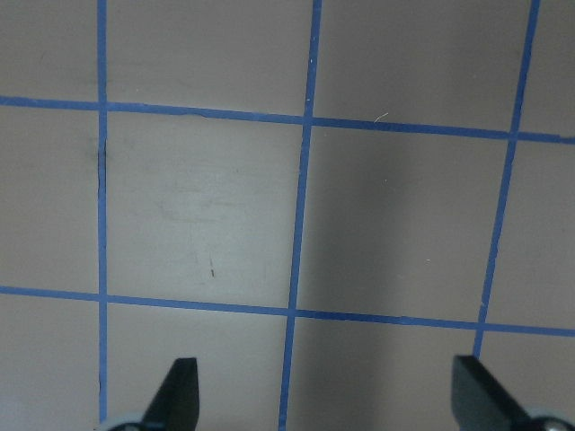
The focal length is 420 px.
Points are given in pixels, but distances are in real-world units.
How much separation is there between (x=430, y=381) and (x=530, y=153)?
12.21 inches

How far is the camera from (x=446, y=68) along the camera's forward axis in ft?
1.554

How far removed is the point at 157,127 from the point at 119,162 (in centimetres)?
6.4

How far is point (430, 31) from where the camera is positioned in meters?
0.467

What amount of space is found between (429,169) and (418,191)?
2.9cm

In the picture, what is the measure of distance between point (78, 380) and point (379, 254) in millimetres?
428

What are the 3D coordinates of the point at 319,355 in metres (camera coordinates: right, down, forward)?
(0.036, 0.182, 0.537)

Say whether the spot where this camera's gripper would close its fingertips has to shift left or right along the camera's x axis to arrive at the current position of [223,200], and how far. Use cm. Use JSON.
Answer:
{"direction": "left", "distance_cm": 9.5}

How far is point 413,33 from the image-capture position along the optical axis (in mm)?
468

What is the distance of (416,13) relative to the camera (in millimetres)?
464

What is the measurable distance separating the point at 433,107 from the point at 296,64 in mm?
165

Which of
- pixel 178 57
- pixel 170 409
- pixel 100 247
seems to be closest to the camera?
pixel 170 409

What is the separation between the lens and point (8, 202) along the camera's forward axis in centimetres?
50.8

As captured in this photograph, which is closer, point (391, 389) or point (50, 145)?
point (50, 145)

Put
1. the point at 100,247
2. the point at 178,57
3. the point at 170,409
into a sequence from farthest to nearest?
the point at 100,247 > the point at 178,57 > the point at 170,409

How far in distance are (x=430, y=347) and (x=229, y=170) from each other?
13.39 inches

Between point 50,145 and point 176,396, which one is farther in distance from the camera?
point 50,145

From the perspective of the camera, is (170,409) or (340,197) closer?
(170,409)

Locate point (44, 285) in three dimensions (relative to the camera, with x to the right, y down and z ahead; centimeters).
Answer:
(-31.4, 9.1, 52.6)

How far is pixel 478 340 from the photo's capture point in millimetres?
531

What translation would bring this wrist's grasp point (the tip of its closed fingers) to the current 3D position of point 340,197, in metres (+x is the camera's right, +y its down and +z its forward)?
(0.048, -0.080, 0.341)

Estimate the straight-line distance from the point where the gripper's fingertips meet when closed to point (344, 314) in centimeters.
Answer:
37.7

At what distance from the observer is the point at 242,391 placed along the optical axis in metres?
0.548

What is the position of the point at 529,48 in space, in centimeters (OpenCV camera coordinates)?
(26.9, -18.9, 46.8)

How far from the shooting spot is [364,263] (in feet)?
1.690

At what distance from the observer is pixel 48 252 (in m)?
0.519

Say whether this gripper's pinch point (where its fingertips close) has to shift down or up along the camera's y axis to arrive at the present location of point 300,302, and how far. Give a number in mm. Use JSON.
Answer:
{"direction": "down", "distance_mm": 52}
